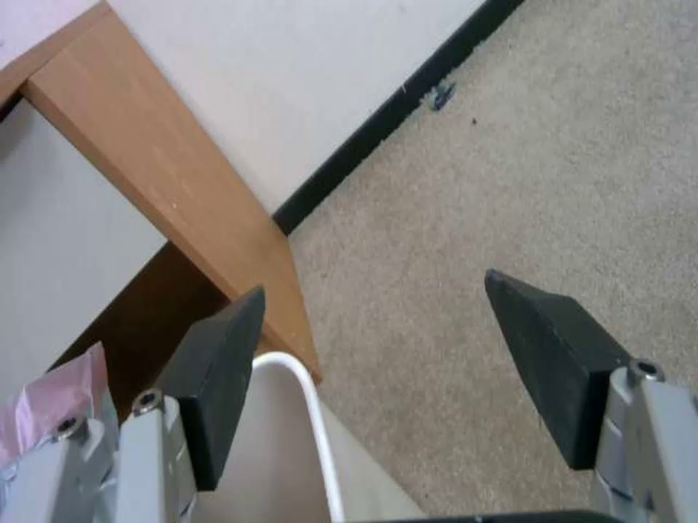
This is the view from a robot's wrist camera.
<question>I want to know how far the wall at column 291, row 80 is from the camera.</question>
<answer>0.675 m</answer>
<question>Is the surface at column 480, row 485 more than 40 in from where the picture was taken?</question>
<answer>no</answer>
